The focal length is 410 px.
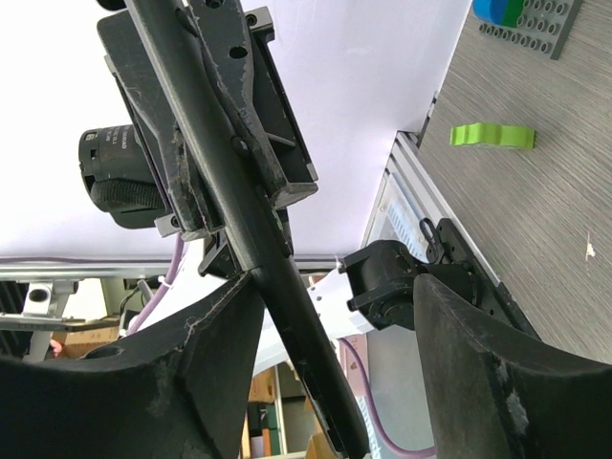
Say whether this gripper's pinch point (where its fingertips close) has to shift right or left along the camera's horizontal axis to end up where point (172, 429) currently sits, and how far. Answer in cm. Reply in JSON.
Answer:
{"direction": "left", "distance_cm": 3.5}

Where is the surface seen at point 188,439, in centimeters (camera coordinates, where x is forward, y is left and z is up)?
(7.9, 2.2, -3.9)

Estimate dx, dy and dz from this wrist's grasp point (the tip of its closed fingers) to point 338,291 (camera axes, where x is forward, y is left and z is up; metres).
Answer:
(0.280, -0.022, -0.047)

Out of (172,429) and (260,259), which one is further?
(260,259)

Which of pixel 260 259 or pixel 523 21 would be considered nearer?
pixel 260 259

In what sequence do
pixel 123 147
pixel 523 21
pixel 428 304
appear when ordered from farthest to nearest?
pixel 523 21
pixel 123 147
pixel 428 304

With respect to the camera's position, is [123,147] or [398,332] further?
[398,332]

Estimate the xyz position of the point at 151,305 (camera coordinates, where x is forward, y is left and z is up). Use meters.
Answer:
(0.398, 0.142, -0.071)

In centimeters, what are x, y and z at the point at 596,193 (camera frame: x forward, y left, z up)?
(31.0, -23.4, 2.9)

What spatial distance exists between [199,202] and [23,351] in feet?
12.518

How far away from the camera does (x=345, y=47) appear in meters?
0.565

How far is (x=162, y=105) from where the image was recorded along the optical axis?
6.16 inches

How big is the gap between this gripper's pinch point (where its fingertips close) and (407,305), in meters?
0.269

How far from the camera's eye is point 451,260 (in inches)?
19.51

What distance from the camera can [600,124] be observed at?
1.007ft

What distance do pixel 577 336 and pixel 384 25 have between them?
448 mm

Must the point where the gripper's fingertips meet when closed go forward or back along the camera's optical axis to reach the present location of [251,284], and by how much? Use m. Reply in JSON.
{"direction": "back", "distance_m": 0.026}

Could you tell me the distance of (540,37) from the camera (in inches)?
14.19

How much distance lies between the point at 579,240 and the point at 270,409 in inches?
129.65

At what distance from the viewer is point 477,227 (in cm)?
46.3

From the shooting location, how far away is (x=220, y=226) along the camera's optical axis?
111mm

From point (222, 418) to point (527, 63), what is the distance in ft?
1.403

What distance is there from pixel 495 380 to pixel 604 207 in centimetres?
31.6

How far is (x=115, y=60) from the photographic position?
17.1 cm

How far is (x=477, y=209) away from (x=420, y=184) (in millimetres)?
141

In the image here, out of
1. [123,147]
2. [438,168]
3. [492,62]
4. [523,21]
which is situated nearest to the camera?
[123,147]

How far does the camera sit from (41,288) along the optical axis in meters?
0.719
